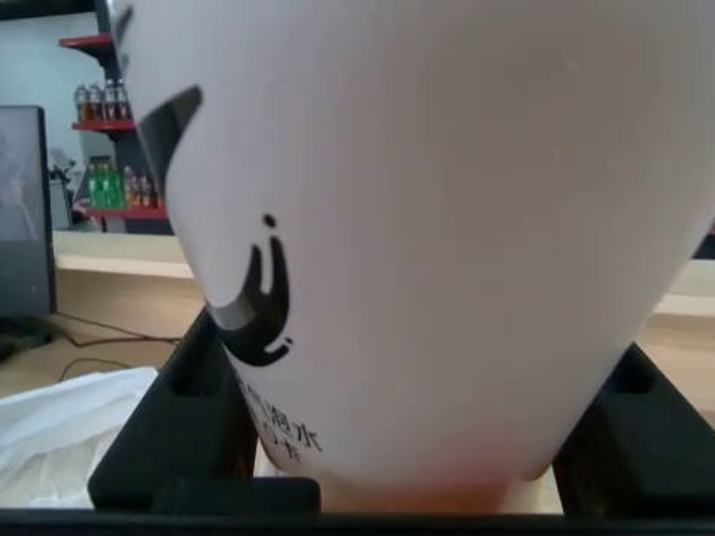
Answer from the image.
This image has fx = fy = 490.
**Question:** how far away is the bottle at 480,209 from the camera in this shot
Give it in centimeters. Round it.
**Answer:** 5 centimeters

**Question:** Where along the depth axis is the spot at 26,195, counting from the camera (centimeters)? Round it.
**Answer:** 65 centimeters

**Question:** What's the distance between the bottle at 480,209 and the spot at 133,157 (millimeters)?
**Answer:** 2614 millimeters

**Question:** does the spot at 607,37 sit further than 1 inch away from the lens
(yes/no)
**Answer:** Yes

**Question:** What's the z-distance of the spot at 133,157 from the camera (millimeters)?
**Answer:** 2357 millimeters

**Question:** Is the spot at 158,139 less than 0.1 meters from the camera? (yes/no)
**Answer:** Yes

